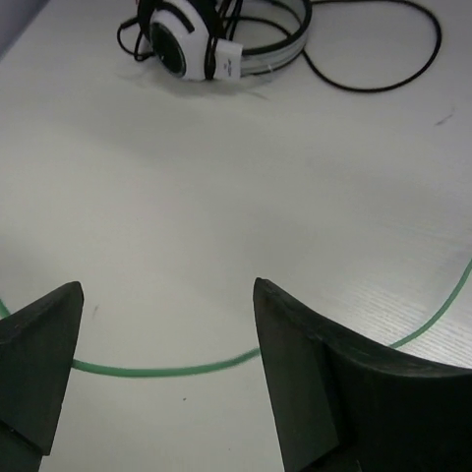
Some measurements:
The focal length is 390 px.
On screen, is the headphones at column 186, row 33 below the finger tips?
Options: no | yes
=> no
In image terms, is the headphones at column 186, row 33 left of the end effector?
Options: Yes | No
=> No
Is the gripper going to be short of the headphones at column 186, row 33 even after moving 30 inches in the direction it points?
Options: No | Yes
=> No
